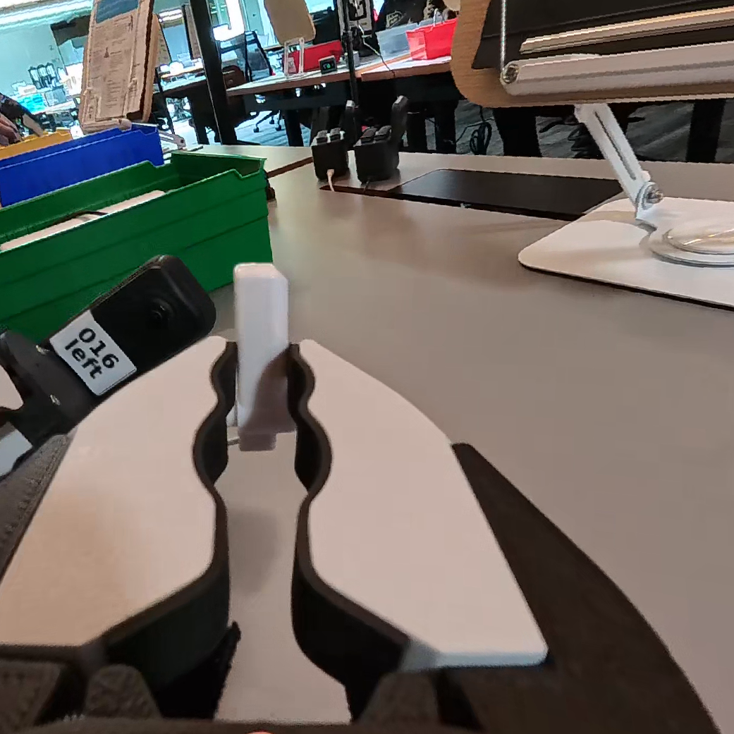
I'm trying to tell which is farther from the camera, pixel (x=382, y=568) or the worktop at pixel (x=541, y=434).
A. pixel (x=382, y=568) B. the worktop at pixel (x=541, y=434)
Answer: B. the worktop at pixel (x=541, y=434)
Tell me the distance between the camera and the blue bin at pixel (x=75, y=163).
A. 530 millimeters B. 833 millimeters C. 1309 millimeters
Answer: B. 833 millimeters
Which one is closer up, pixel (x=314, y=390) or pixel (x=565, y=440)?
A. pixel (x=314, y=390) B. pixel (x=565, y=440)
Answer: A. pixel (x=314, y=390)
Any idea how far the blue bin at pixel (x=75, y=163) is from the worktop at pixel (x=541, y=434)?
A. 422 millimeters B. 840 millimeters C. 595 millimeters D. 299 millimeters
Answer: B. 840 millimeters
